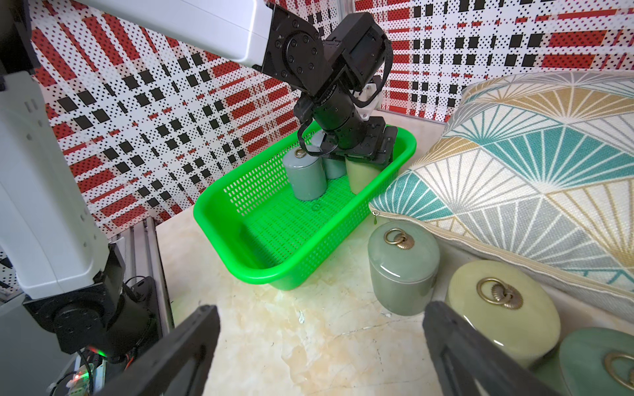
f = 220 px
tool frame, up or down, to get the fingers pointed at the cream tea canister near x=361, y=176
It's down.
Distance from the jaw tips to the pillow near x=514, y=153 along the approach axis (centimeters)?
16.7 centimeters.
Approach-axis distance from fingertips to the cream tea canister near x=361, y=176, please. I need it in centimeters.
Approx. 33.0 centimeters.
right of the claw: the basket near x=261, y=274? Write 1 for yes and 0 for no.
0
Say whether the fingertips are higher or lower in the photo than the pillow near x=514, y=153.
The fingertips are lower in the photo.
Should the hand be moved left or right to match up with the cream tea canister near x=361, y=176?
Hmm, right.
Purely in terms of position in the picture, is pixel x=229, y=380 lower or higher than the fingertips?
Pixel x=229, y=380 is lower in the picture.
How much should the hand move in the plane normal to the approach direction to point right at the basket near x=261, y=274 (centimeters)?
The gripper should go 6.7 centimeters left and 10.5 centimeters down.
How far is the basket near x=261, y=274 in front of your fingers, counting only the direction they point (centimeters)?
Something like 12.9 centimeters.
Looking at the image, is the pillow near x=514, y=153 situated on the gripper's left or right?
The answer is right.
